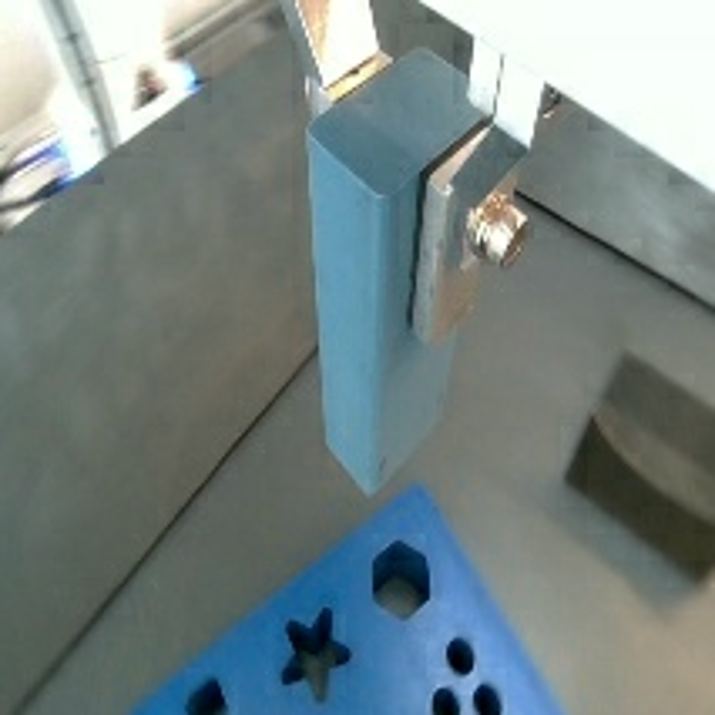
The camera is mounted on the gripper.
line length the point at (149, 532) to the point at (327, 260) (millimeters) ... 352
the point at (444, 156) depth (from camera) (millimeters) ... 120
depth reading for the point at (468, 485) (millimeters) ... 453
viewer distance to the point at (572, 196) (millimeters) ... 610
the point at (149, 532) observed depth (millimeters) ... 426
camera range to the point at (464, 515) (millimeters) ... 439
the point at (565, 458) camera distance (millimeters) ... 463
